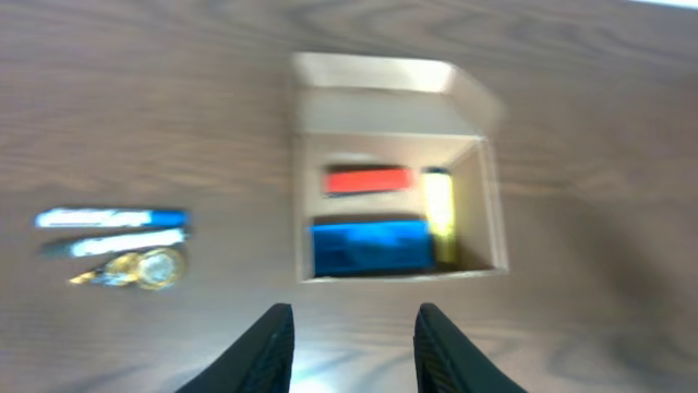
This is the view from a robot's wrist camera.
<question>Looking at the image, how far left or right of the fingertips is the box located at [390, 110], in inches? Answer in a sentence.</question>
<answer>The TCP must translate sideways to align with the box located at [390, 110], by 1.8 inches to the right.</answer>
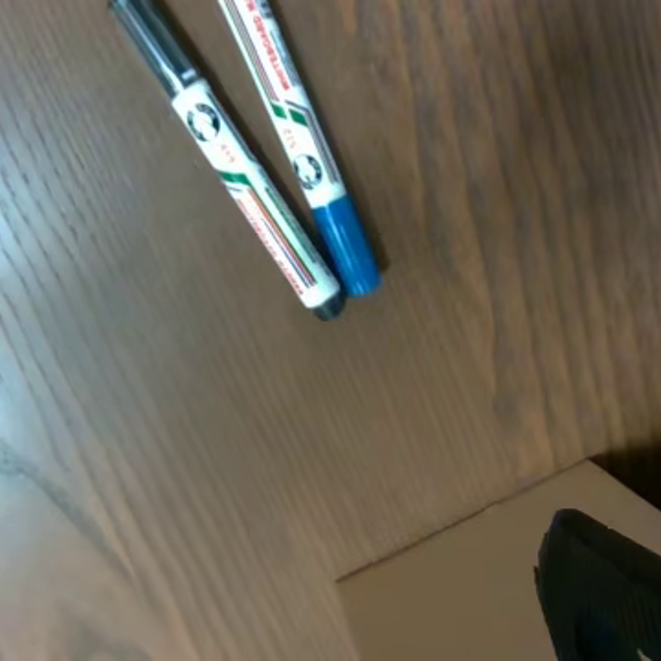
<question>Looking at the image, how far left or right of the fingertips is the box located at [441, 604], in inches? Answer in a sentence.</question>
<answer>The TCP must translate sideways to align with the box located at [441, 604], by 3.0 inches to the right.</answer>
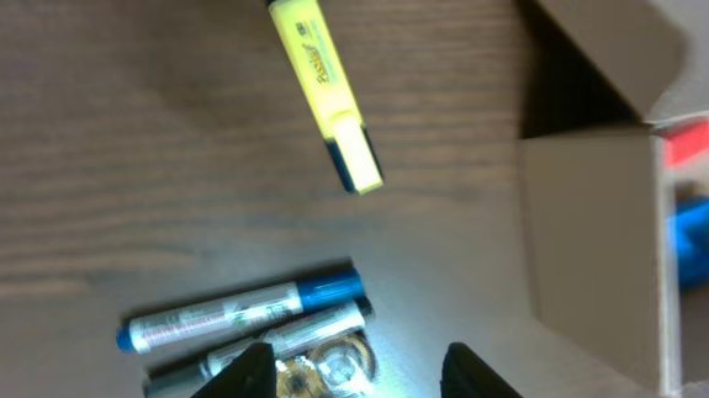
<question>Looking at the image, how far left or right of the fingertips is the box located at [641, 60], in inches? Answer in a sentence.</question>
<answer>The TCP must translate sideways to align with the box located at [641, 60], by 4.7 inches to the right.</answer>
